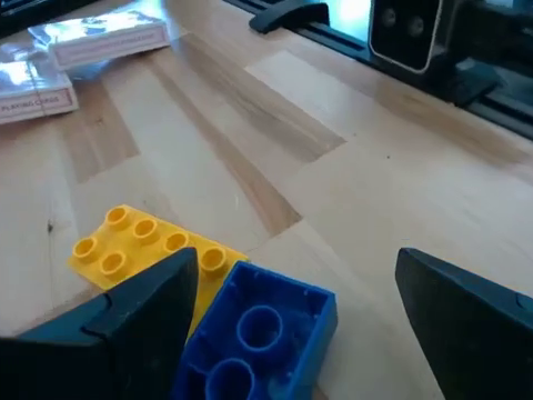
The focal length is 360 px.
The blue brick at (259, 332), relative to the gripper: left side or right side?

In this image, the blue brick at (259, 332) sits on the gripper's left.

